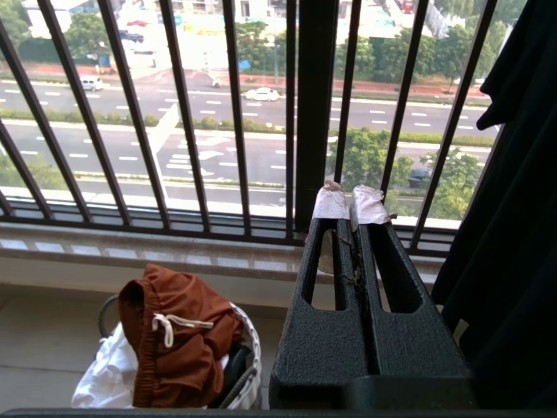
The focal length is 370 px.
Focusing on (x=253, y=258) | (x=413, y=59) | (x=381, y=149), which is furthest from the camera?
(x=253, y=258)

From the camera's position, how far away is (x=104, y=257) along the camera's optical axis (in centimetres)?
122.0

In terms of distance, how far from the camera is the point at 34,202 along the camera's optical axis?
1.292m

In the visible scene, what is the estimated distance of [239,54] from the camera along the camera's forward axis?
2.779 ft

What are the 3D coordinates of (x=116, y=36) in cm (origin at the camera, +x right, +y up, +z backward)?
(-34.5, 36.9, -85.2)

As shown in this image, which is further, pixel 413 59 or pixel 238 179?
pixel 238 179

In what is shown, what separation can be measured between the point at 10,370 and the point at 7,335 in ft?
0.433

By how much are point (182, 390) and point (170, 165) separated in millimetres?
592

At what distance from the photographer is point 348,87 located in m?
0.848

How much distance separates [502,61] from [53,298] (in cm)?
153.1

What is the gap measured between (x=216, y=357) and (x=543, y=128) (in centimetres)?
74.2

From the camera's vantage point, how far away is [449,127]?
0.853 meters

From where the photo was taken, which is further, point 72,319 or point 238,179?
point 72,319

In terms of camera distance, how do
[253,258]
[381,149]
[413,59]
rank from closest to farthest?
[413,59] → [381,149] → [253,258]

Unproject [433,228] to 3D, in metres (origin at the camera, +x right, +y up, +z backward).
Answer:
(0.480, -0.061, -1.131)

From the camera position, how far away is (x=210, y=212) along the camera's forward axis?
121.7 cm

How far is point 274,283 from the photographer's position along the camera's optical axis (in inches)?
47.99

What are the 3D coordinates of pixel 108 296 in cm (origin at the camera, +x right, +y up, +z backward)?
(-58.4, -30.6, -137.5)

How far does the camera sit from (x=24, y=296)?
1440mm

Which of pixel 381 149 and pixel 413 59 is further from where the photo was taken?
pixel 381 149

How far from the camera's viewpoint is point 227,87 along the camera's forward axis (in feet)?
2.962

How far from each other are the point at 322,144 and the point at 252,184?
0.257 meters

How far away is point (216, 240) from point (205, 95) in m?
0.466
